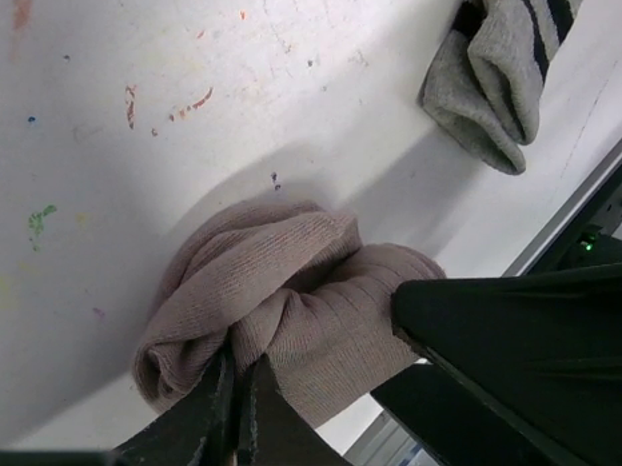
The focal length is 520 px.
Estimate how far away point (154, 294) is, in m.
0.14
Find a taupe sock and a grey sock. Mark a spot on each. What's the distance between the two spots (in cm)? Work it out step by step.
Taupe sock: pixel (280, 281), depth ≈ 13.9 cm
Grey sock: pixel (487, 71), depth ≈ 17.3 cm
Difference across the image ≈ 10.0 cm
Depth difference = 17.3 - 13.9 = 3.4 cm
Distance = √(difference across the image² + depth difference²) = √(10.0² + 3.4²) = 10.6 cm
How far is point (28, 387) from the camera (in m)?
0.13
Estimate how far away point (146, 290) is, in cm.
13.9
